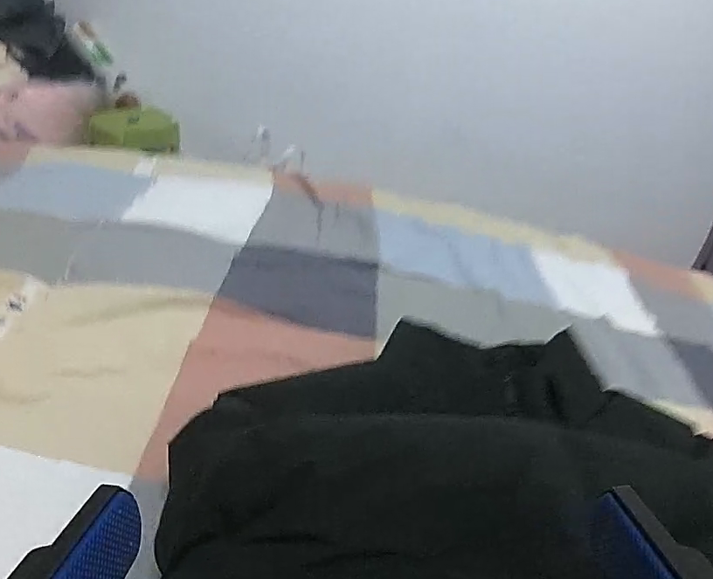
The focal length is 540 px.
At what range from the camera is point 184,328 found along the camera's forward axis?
531 mm

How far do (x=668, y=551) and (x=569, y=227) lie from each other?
1.998m

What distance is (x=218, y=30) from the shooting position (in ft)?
5.193

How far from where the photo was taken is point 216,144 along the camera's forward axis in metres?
1.796

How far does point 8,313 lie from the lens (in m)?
0.486

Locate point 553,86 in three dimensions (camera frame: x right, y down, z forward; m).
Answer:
(0.654, -0.691, 1.641)

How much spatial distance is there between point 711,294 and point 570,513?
823mm

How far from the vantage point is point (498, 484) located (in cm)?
26.9

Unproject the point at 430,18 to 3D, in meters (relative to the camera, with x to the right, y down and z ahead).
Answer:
(0.229, -0.864, 1.552)

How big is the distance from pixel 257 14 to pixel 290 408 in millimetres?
1534

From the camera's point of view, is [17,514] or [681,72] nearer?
[17,514]

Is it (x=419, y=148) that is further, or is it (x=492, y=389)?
(x=419, y=148)

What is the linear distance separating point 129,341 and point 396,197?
21.24 inches

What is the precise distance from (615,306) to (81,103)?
1552mm

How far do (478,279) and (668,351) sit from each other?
29.7cm

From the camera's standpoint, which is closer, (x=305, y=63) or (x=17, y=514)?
(x=17, y=514)

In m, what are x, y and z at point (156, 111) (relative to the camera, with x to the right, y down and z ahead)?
(-0.652, -0.593, 1.624)

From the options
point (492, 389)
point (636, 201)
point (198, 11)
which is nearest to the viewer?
point (492, 389)

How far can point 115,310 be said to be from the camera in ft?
1.735

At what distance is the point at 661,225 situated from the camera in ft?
6.145

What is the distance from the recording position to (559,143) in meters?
1.741

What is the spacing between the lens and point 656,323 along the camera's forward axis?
0.733 meters

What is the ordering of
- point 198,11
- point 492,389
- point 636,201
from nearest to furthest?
point 492,389 → point 198,11 → point 636,201
